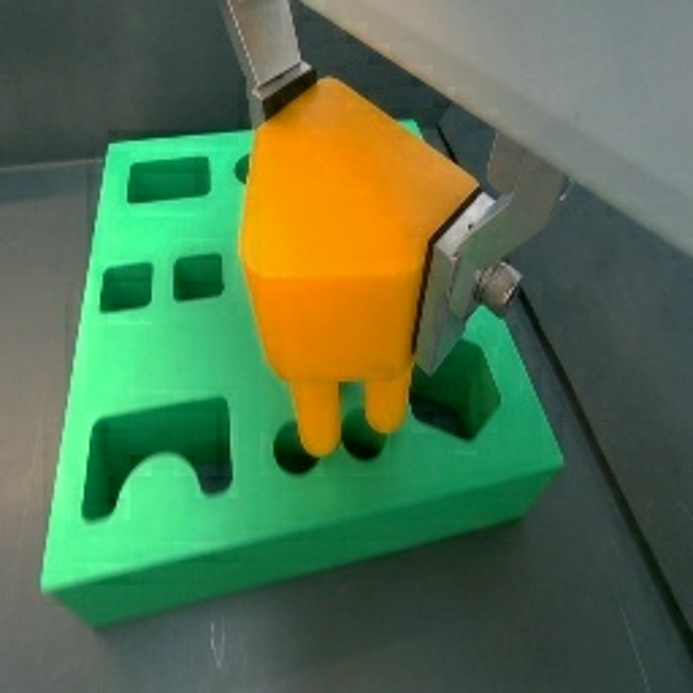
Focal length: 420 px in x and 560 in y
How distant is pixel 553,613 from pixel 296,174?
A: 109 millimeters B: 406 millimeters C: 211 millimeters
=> C: 211 millimeters
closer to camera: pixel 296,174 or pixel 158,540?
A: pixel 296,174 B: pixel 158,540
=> A: pixel 296,174
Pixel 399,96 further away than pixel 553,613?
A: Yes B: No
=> A: Yes
